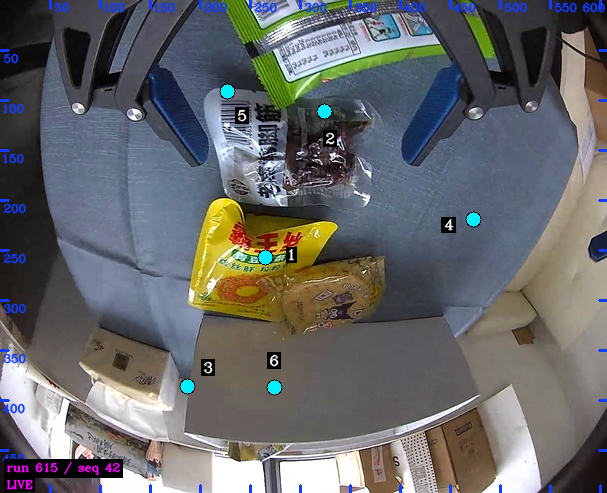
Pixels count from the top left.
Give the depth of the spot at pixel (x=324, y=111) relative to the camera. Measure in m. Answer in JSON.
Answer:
{"result_m": 0.113}
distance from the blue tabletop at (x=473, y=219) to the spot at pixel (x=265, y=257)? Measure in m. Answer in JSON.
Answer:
{"result_m": 0.177}
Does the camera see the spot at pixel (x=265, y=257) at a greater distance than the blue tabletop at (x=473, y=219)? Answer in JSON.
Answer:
{"result": false}
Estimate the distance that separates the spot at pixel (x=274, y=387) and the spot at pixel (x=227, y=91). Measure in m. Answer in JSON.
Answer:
{"result_m": 0.204}
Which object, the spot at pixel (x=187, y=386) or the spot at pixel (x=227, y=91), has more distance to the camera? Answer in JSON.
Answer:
{"result": "spot at pixel (x=187, y=386)"}
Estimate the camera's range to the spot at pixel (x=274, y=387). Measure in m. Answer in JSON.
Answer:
{"result_m": 0.156}
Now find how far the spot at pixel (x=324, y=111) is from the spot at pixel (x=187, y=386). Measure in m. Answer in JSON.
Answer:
{"result_m": 0.454}
